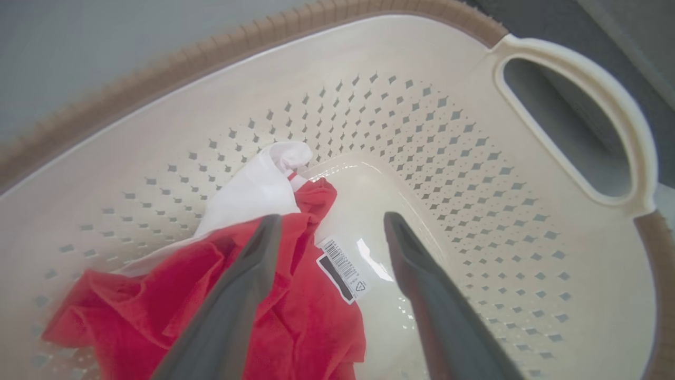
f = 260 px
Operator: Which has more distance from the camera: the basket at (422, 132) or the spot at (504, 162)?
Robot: I'd go with the basket at (422, 132).
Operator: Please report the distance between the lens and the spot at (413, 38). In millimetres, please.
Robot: The camera is 166 mm from the spot at (413, 38).
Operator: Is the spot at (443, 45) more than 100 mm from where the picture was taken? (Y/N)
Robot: Y.
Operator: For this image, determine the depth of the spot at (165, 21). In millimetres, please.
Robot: I'd say 315 mm.
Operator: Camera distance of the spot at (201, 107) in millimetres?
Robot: Approximately 155 mm.
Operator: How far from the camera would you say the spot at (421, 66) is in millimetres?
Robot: I'd say 178 mm.
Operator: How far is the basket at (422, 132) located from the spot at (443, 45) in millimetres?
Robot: Looks like 68 mm.
